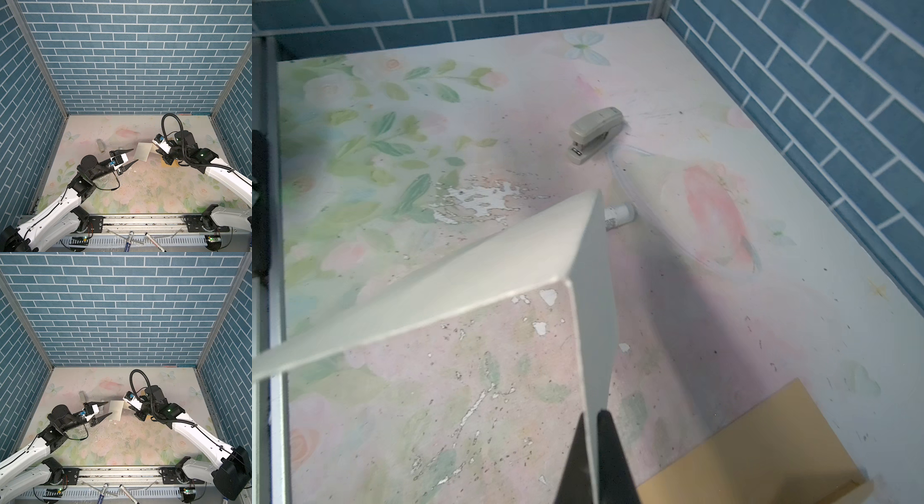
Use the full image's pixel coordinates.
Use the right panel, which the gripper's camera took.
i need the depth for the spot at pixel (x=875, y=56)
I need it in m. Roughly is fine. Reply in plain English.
From where the picture was taken, the spot at pixel (x=875, y=56) is about 0.39 m away.
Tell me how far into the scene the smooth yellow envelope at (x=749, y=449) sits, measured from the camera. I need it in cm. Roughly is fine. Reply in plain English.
The distance between the lens and the smooth yellow envelope at (x=749, y=449) is 28 cm.
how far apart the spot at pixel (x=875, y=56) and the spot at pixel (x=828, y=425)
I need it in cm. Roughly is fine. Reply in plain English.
Measured in 3D, the distance from the spot at pixel (x=875, y=56) to the spot at pixel (x=828, y=425) is 45 cm.
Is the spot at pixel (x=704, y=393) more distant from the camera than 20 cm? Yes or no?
yes
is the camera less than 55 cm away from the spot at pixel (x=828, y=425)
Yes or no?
yes
